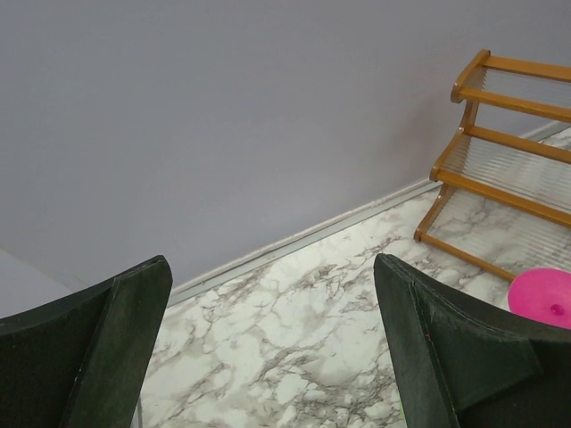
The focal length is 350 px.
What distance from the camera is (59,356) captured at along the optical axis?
76mm

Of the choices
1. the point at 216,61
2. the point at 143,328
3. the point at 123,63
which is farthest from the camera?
the point at 216,61

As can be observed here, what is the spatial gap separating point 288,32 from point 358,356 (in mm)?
516

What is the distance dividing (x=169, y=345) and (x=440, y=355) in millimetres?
692

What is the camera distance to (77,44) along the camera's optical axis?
396 millimetres

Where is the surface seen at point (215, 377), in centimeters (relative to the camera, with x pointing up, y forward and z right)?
(-28.6, 62.7, -13.2)

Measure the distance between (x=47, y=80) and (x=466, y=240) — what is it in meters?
0.716

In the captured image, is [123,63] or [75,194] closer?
[123,63]

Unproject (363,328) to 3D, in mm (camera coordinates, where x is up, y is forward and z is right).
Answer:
(-195, 621, 133)

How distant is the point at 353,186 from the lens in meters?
0.743

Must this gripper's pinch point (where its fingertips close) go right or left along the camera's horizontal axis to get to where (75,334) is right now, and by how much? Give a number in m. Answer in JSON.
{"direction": "left", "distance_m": 0.043}

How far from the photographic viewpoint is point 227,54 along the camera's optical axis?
46.2 cm

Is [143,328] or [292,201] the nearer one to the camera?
[143,328]

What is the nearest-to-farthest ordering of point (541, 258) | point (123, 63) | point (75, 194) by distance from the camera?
point (123, 63) → point (75, 194) → point (541, 258)

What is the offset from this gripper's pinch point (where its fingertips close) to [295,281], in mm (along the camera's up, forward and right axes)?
(-108, 561, 21)

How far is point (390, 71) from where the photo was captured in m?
0.572

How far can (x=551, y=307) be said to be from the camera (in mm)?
293

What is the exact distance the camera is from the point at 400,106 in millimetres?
630

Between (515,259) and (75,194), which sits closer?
(75,194)

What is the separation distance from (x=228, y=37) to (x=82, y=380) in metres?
0.456

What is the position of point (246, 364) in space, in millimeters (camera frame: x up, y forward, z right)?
(-263, 629, -76)

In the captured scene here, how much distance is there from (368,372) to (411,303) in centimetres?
52.9

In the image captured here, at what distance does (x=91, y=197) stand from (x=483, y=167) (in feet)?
2.421

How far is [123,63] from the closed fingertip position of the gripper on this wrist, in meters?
0.398

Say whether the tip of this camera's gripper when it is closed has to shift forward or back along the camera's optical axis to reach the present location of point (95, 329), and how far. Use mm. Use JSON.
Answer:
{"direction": "back", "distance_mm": 58}

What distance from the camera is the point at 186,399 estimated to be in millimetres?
616

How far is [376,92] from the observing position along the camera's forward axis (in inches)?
23.26
